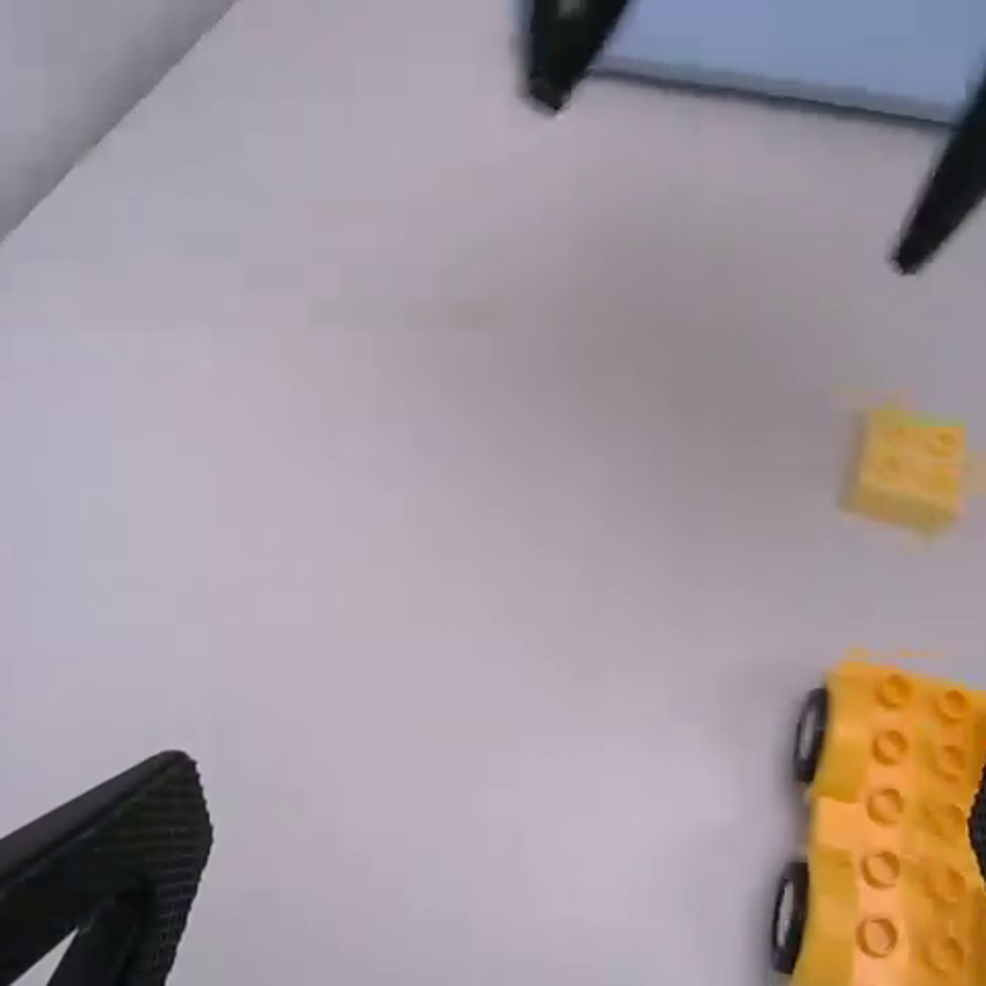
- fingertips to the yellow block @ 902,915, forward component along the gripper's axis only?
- Looks like 6.2 centimeters.
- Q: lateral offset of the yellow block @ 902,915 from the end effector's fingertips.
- Around 7.7 centimeters right.
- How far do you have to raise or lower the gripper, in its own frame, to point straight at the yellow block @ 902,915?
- You'd move 10.7 centimeters down.
